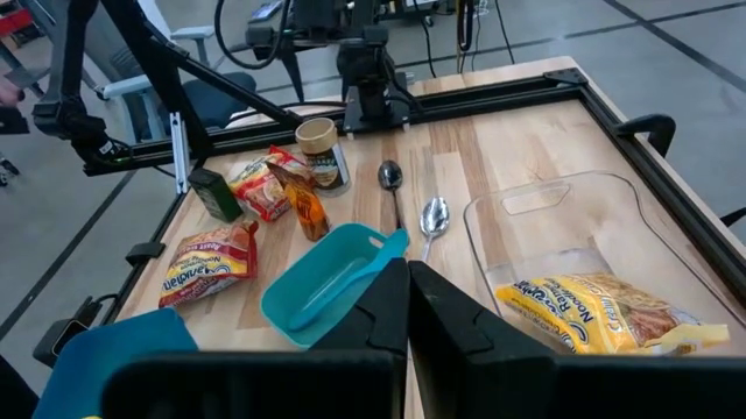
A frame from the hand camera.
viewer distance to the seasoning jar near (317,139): 536 millimeters
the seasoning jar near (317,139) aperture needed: 56 millimeters
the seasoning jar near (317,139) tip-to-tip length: 124 millimeters
